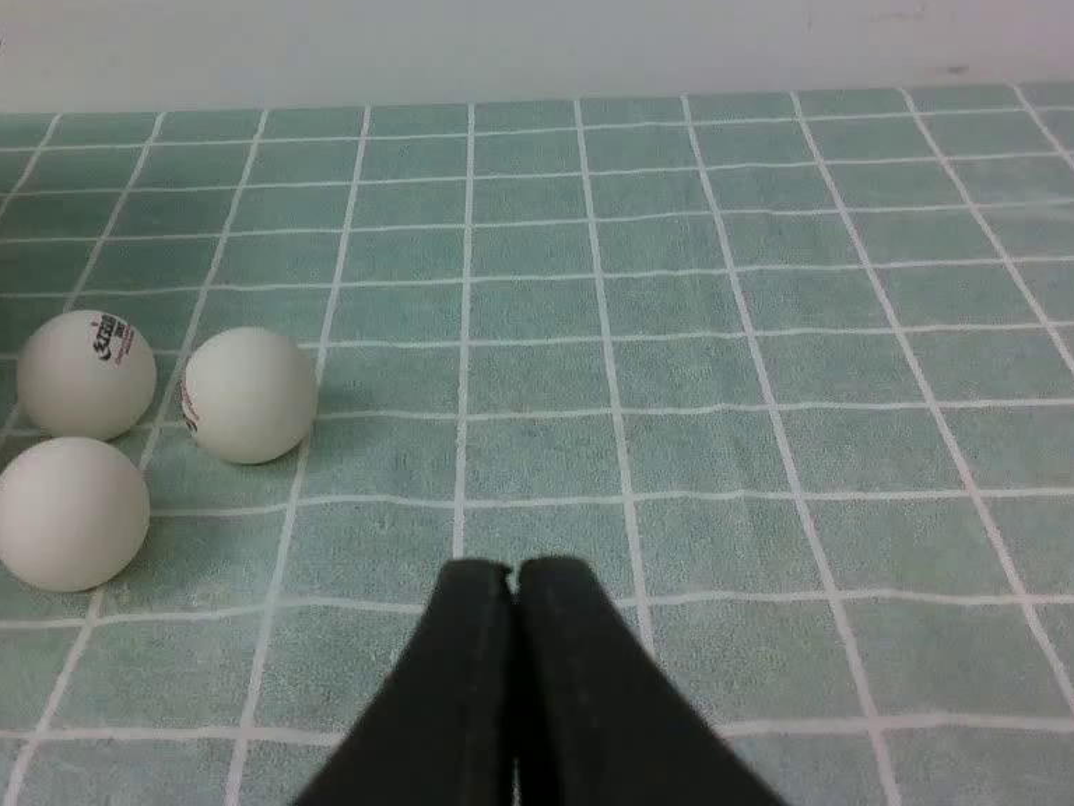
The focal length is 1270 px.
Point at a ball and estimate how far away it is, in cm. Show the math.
Location: (67, 496)
Edges: (69, 437), (69, 591)
Span in the image = 591 - 437 = 154 px
Physical span ≈ 4.0 cm
Distance from the camera = focal length * physical span / span in the image = 1270 * 4.0 / 154 = 33.0 cm
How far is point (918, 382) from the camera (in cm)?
39.7
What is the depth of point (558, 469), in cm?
37.2
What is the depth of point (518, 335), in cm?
43.0
